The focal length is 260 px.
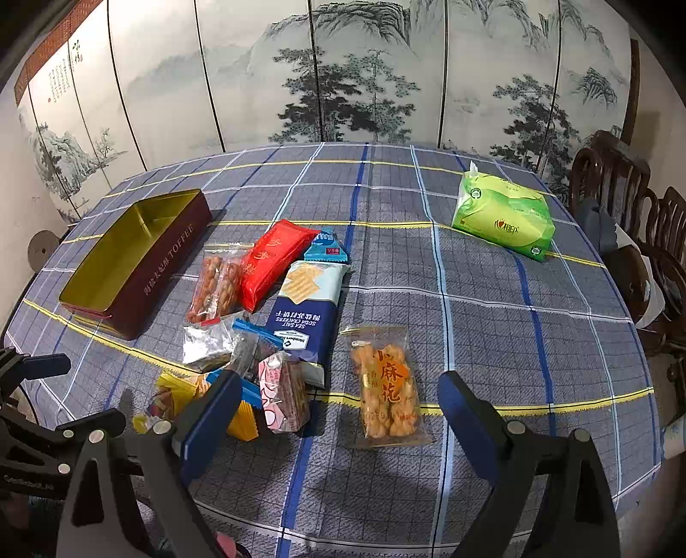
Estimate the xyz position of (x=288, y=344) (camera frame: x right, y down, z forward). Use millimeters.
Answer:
(-38, 37, 200)

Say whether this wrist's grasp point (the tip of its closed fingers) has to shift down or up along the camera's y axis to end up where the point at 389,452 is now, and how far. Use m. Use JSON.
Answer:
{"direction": "down", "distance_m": 0.071}

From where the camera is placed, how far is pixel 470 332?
8.42 inches

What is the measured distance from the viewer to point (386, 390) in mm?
171

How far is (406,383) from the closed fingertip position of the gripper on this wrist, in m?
0.070

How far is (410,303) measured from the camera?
23.6 cm

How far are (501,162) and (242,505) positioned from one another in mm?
749

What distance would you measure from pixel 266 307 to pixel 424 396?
162mm

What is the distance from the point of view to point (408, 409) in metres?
0.163

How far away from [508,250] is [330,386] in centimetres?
27.1

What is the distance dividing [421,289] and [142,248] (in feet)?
1.357

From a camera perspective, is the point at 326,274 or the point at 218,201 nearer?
the point at 326,274

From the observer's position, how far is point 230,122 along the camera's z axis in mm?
908

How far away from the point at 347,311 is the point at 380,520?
17.5 cm

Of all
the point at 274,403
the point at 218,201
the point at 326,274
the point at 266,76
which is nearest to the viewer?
the point at 274,403

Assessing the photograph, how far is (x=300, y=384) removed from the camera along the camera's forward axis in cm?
17.3

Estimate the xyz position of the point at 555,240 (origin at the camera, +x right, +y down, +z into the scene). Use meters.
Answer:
(0.334, -0.087, 0.296)

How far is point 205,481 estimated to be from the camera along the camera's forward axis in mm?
140

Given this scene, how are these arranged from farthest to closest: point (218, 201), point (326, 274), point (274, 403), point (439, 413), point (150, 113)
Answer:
point (150, 113)
point (218, 201)
point (326, 274)
point (439, 413)
point (274, 403)

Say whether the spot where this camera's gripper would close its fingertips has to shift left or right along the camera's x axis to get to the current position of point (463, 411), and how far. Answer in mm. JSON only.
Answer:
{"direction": "right", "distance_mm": 44}

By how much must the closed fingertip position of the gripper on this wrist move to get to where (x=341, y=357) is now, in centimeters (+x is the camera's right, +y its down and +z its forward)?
(0.2, 1.2, 7.8)

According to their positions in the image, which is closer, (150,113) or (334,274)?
(334,274)

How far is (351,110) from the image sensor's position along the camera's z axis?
32.68 inches

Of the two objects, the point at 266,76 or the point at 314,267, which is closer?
the point at 314,267

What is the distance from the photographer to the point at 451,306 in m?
0.231

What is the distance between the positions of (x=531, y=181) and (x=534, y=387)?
49.7 cm

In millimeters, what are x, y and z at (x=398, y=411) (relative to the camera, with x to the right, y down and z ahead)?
(41, 76, 162)
